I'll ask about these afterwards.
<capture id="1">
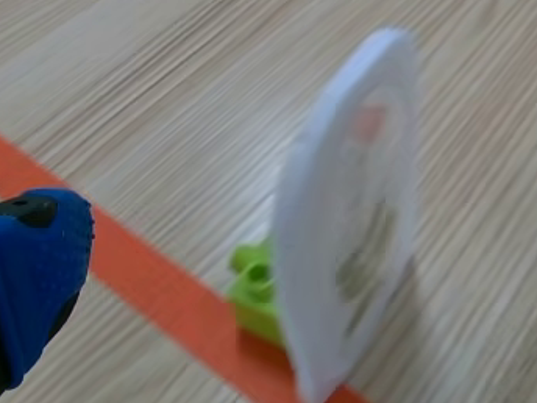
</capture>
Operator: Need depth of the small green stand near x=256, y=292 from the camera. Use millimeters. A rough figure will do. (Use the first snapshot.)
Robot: ~175 millimetres
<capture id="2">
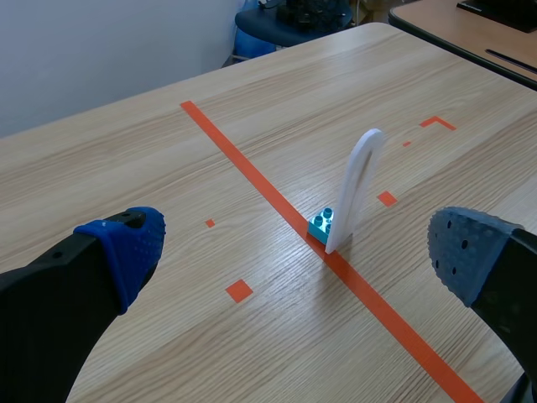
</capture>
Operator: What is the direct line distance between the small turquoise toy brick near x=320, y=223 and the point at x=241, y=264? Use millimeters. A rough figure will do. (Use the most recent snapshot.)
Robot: ~96 millimetres
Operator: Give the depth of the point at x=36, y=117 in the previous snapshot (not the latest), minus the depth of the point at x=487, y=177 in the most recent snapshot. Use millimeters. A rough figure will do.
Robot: -184 millimetres
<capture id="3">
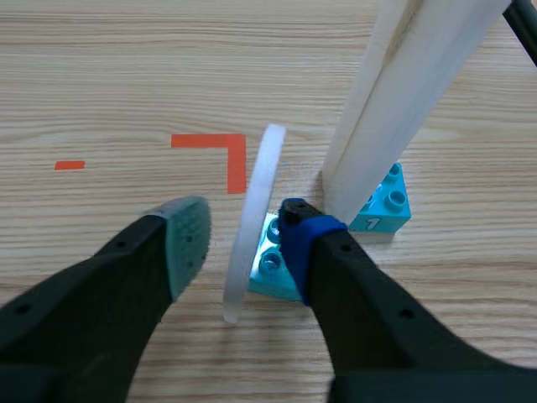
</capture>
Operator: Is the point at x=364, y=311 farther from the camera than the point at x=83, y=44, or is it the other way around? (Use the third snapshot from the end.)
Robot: the point at x=83, y=44
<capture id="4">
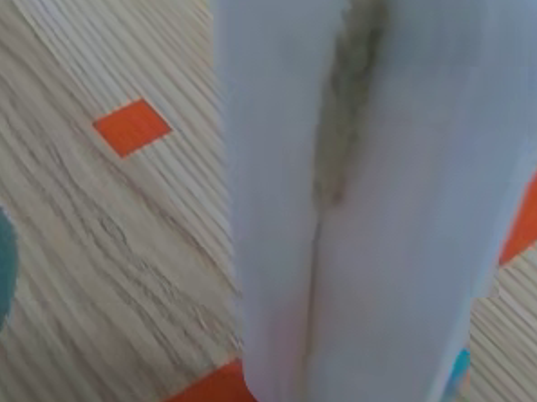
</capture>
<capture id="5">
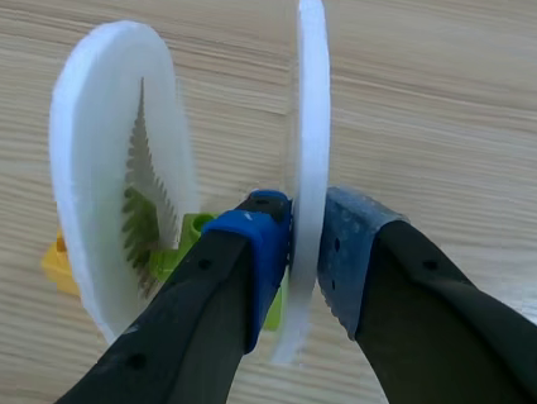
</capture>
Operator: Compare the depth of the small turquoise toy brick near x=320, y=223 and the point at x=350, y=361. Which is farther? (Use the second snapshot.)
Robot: the small turquoise toy brick near x=320, y=223
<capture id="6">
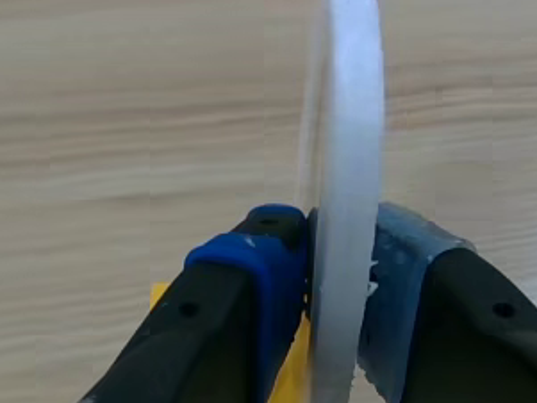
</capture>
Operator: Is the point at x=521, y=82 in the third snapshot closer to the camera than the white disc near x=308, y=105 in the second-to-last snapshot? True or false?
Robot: false
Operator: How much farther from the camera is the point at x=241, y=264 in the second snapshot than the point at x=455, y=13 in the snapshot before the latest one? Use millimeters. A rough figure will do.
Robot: 47 millimetres
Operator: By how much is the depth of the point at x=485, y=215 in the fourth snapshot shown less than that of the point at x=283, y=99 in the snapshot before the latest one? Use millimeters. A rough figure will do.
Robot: 159 millimetres
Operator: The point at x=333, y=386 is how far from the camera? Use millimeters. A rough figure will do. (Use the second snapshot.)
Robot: ~274 millimetres
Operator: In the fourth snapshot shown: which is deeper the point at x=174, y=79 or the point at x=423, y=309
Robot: the point at x=174, y=79
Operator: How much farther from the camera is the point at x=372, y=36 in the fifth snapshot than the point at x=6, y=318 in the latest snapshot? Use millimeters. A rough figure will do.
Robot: 56 millimetres
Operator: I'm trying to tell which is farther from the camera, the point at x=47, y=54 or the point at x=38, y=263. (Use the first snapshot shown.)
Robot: the point at x=47, y=54
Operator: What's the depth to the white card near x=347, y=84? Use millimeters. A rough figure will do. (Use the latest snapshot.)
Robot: ~89 millimetres
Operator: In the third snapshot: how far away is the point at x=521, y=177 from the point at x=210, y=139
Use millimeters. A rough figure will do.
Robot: ~207 millimetres
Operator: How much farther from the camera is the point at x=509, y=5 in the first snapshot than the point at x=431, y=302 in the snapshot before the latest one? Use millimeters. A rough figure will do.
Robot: 169 millimetres
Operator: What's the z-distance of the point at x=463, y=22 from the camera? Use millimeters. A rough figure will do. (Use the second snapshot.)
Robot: ~775 millimetres
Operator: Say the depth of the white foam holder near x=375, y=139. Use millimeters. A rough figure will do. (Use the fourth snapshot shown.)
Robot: ~90 millimetres
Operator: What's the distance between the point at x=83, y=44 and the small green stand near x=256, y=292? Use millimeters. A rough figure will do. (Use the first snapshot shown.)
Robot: ~169 millimetres
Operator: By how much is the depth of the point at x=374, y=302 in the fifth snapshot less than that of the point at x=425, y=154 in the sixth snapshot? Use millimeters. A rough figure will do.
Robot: 131 millimetres
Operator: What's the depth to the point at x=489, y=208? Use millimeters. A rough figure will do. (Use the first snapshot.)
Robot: ~204 millimetres
